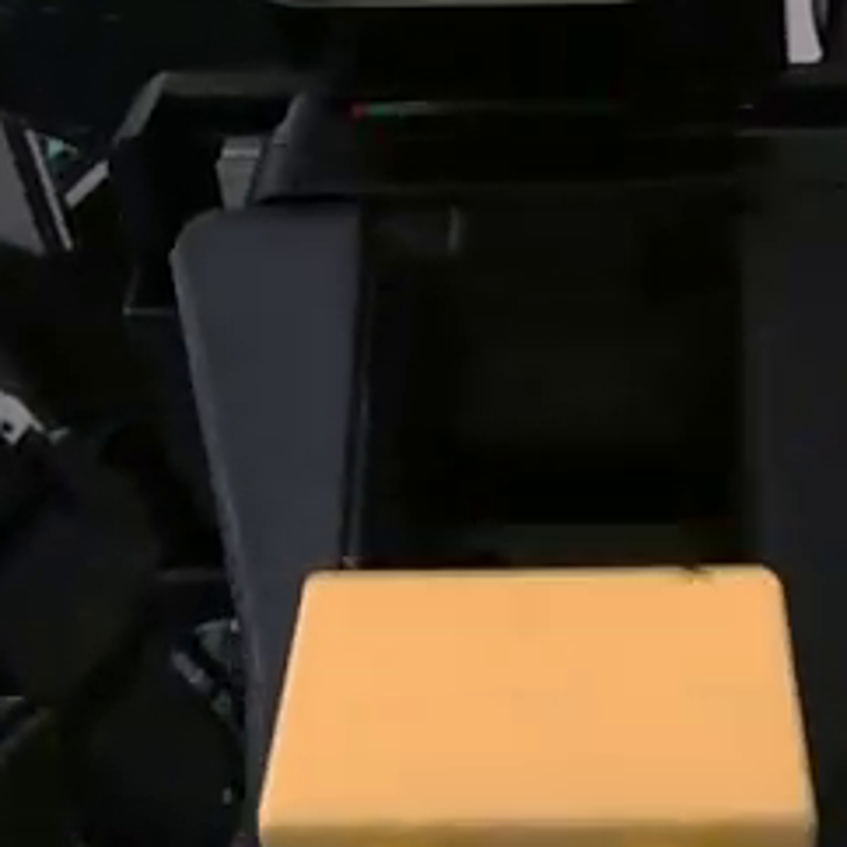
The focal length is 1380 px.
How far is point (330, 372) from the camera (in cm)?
12.3
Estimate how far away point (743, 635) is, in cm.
8.8
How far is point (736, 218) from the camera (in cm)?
13.3
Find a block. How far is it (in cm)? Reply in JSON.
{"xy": [544, 757], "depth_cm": 8.1}
